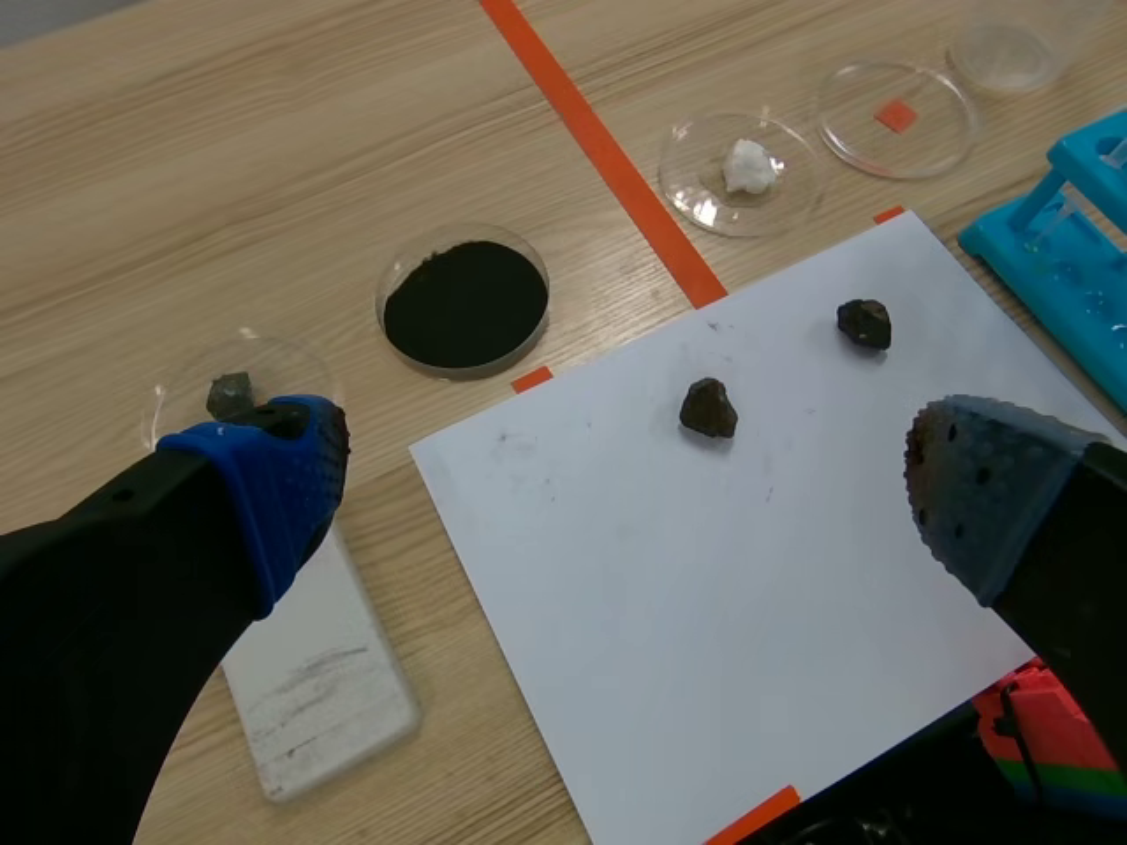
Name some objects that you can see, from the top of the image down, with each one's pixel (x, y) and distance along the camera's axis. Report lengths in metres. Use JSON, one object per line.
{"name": "clear plastic cup", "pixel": [999, 44], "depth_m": 0.411}
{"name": "petri dish", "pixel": [893, 120], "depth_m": 0.407}
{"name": "petri dish", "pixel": [692, 154], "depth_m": 0.399}
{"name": "blue test tube rack", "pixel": [1048, 252], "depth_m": 0.345}
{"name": "black powder", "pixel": [471, 303], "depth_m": 0.357}
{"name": "dark brown rock", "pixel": [865, 323], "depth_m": 0.333}
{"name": "petri dish", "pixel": [273, 367], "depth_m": 0.347}
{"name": "dark brown rock", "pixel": [229, 395], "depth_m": 0.319}
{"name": "dark brown rock", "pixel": [707, 409], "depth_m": 0.315}
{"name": "white paper sheet", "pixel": [698, 562], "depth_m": 0.303}

